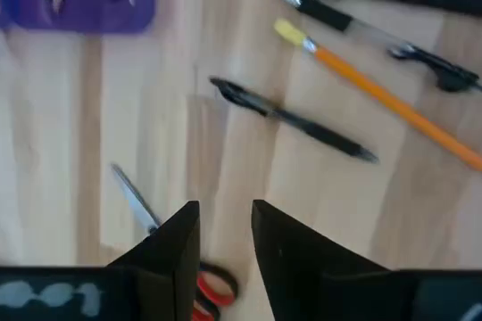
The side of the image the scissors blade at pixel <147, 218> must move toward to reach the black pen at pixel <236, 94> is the right.
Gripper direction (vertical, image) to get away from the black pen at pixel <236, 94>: down.
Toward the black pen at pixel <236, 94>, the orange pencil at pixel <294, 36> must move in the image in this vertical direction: down.
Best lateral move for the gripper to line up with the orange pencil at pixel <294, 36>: right.
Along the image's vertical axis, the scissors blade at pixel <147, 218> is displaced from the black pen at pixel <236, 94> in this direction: down.
